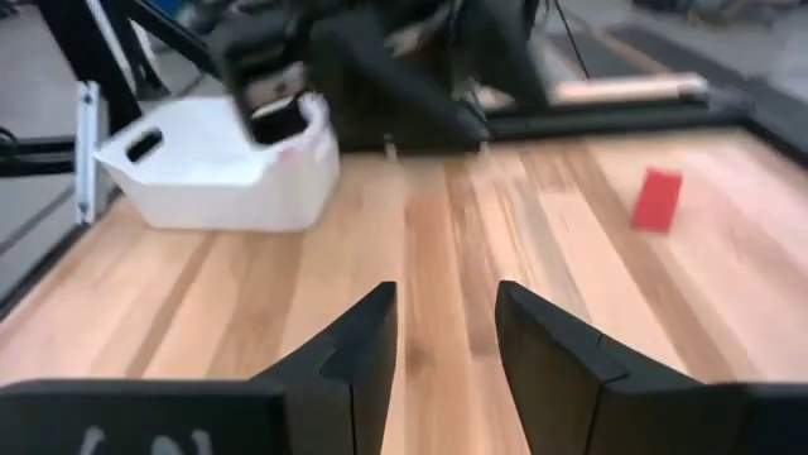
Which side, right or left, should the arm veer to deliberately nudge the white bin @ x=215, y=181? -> Left.
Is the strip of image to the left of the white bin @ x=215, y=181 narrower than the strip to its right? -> Yes.
